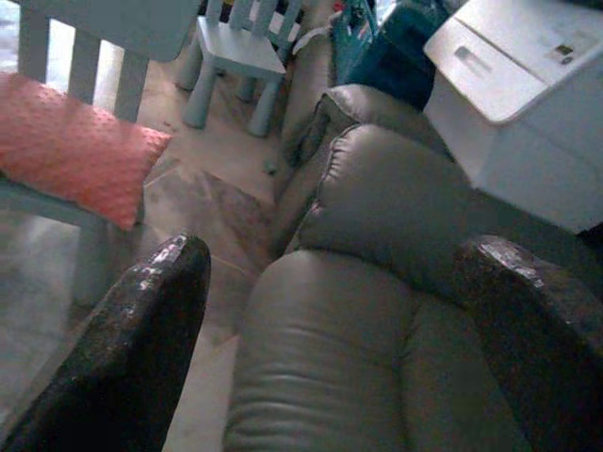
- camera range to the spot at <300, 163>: 106.9 centimeters
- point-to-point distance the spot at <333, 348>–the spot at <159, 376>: 47.7 centimeters
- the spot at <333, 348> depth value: 51.9 centimeters
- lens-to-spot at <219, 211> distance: 123.7 centimeters
